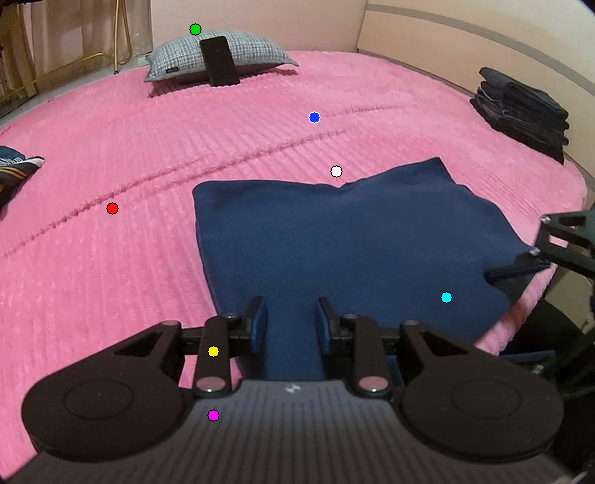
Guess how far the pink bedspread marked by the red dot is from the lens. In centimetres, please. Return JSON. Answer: {"value_cm": 27.1}
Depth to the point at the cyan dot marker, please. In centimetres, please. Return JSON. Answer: {"value_cm": 17.8}
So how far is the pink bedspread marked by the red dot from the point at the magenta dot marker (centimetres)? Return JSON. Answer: {"value_cm": 30.4}
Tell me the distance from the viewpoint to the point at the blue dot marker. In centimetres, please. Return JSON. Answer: {"value_cm": 46.4}
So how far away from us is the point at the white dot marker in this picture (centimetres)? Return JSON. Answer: {"value_cm": 33.7}
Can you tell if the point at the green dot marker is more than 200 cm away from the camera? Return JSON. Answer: {"value": false}
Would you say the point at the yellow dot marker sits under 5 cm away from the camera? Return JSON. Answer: {"value": false}
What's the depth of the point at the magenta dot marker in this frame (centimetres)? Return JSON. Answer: {"value_cm": 5.0}
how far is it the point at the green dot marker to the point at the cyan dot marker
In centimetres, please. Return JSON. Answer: {"value_cm": 143.2}
